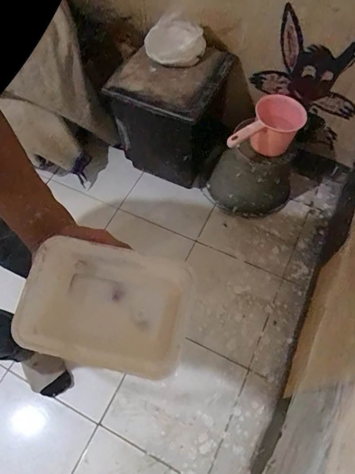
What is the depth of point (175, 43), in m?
0.94
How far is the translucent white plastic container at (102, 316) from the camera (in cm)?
36.1
